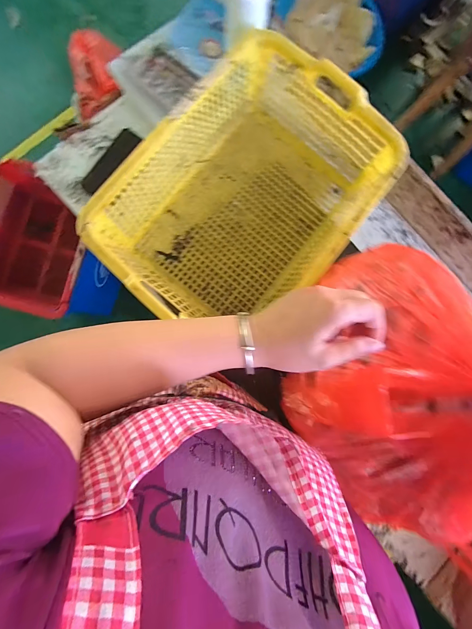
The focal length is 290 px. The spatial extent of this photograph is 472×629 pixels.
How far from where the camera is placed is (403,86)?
1532 mm

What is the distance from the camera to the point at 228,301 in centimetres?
58.8

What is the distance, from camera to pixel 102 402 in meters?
0.239

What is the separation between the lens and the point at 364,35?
1.334 m

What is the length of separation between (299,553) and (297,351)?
0.146m

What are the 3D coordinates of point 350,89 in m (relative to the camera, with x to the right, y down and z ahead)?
(0.197, -0.388, 0.502)

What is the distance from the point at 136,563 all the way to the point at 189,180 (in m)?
0.602

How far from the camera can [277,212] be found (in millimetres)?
609

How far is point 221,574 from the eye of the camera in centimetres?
15.2

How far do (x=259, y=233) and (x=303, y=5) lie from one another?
1.490 m

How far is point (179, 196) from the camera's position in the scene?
1.924 feet

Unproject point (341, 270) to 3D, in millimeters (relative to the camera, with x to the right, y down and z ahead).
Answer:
(166, -69, 460)

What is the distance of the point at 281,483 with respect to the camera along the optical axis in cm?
21.2

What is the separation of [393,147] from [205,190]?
350 millimetres

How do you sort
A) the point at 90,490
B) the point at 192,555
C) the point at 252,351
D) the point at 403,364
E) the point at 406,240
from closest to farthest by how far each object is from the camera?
the point at 192,555
the point at 90,490
the point at 252,351
the point at 403,364
the point at 406,240

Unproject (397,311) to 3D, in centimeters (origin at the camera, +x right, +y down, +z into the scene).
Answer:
(21.4, -0.4, 38.5)

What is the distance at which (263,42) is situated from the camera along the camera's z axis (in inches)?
19.29

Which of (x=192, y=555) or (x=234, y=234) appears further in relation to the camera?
(x=234, y=234)

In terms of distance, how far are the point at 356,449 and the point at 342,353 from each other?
0.691 ft

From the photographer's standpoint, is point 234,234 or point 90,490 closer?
point 90,490

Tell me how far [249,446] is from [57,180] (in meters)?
0.632

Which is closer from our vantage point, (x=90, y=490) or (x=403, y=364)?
(x=90, y=490)

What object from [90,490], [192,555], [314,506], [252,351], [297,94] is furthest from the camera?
[297,94]
